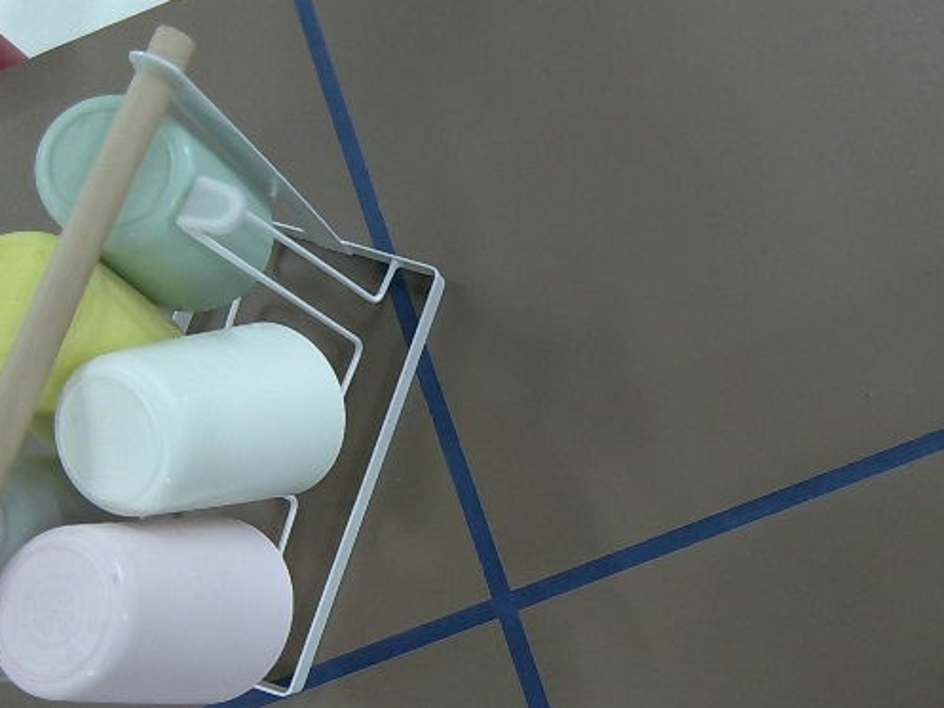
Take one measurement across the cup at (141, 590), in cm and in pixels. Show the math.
Actual size ≈ 6.2 cm
Edges: (141, 522), (141, 701)
Size in pixels = 701 − 522 = 179 px
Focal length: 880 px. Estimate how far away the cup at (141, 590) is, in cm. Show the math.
Depth = focal length × actual size ÷ size in pixels = 880 × 6.2 ÷ 179 = 30.5 cm
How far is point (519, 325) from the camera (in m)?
0.46
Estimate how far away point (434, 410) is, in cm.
45.9
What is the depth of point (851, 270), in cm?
45.1
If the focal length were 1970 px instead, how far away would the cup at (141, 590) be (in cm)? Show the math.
Depth = focal length × actual size ÷ size in pixels = 1970 × 6.2 ÷ 179 = 68.2 cm
